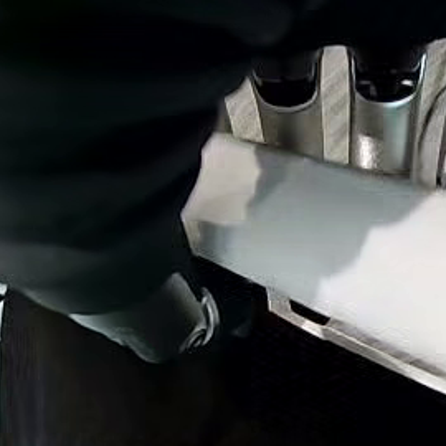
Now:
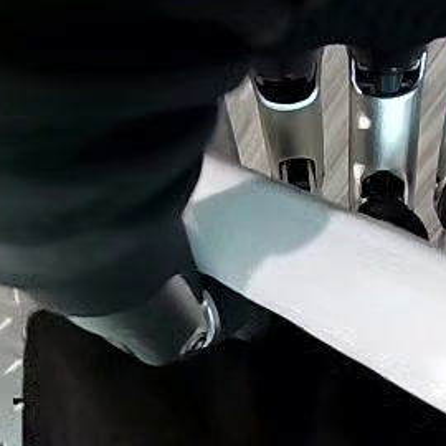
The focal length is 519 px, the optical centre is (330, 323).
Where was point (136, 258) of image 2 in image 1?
on the gripper
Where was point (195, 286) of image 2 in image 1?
on the gripper
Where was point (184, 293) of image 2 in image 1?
on the gripper
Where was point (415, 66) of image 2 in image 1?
on the gripper
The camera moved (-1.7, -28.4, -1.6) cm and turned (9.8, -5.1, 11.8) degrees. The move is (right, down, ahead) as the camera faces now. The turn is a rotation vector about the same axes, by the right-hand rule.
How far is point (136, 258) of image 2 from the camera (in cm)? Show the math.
Match in image 1: it moves with the camera, so can't triangulate
Estimated depth: about 7.3 cm
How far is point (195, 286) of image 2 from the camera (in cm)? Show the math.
Match in image 1: it moves with the camera, so can't triangulate
Estimated depth: about 9.5 cm
